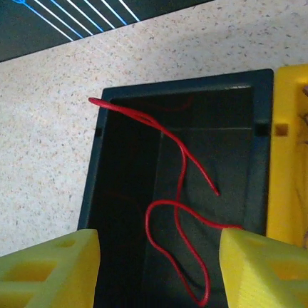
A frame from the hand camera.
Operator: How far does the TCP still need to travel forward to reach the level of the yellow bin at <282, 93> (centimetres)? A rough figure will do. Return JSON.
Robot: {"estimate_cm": 7}
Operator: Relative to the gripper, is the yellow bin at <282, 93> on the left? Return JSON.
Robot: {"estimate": false}
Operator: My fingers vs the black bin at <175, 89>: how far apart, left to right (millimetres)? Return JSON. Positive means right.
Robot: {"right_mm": 11}
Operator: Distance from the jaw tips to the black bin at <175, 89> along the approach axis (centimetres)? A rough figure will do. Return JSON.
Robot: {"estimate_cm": 11}
